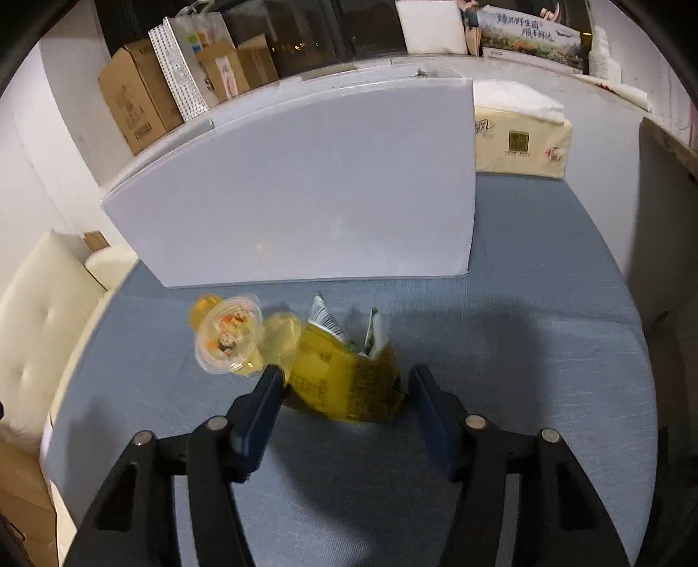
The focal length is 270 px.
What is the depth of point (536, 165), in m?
0.205
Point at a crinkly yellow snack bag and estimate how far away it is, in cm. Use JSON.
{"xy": [345, 380], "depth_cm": 10.3}
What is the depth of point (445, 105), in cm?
8.2
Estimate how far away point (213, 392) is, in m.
0.153
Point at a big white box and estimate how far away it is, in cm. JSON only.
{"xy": [306, 183], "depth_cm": 12.7}
